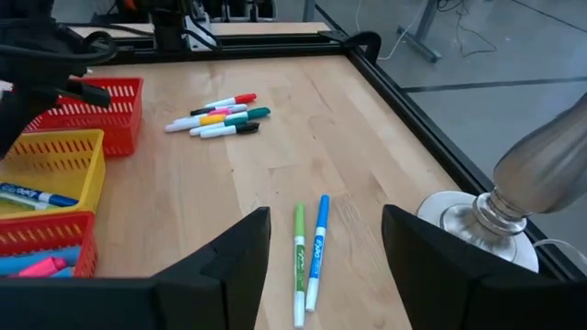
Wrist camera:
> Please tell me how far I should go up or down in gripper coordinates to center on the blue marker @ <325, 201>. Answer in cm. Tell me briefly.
Go 10.3 centimetres down.
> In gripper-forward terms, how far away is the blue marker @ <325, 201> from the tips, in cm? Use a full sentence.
Moving straight along its axis, the tool tip reaches the level of the blue marker @ <325, 201> after 21.3 centimetres.
